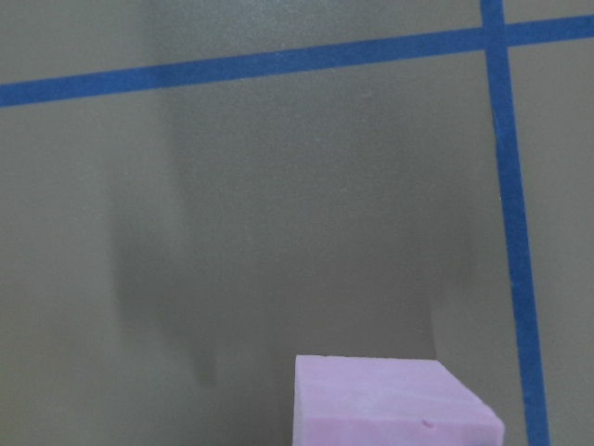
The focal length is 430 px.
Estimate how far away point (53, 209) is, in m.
0.19
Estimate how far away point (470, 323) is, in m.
0.19
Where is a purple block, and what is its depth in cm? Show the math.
Position in the image: (354, 401)
Endpoints: (295, 400), (481, 400)
Apparent span = 481 − 295 = 186 px
Actual span ≈ 6.0 cm
Depth = focal length × actual span ÷ apparent span = 430 × 6.0 ÷ 186 = 13.9 cm
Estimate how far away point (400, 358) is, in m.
0.19
